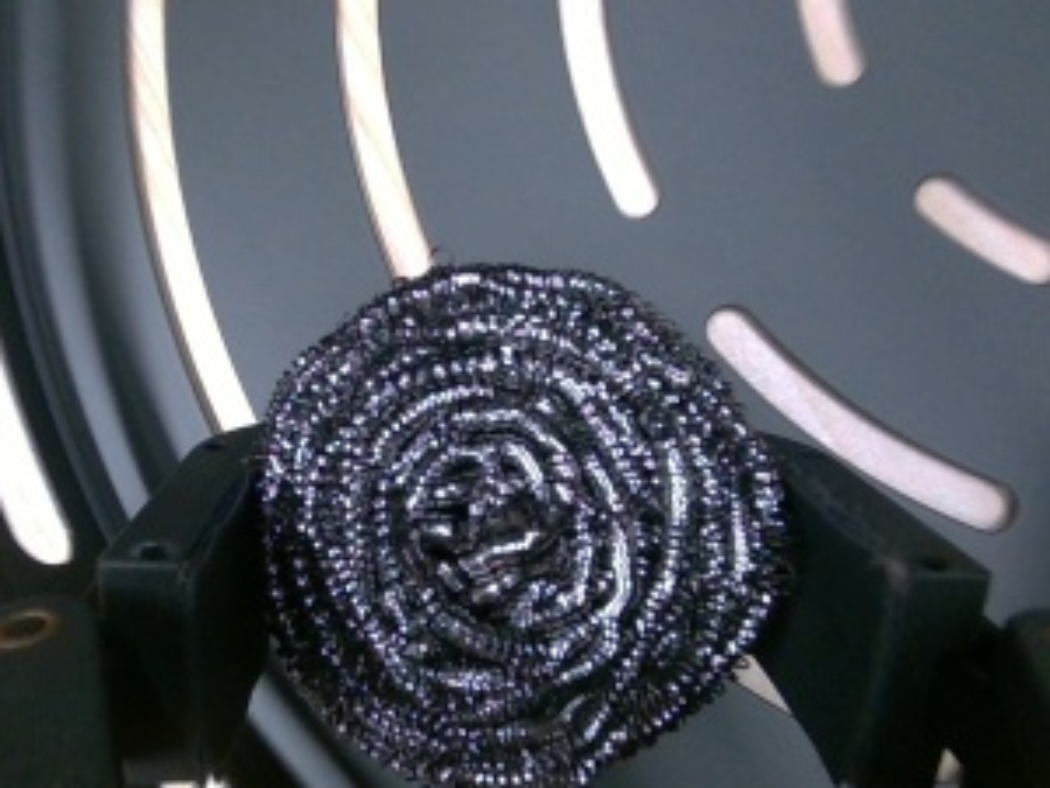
Q1. Is the silver-grey steel scourer's width under 40 millimeters?
A1. No.

Q2. What's the depth to the silver-grey steel scourer (millimetres)?
A2. Around 77 millimeters.

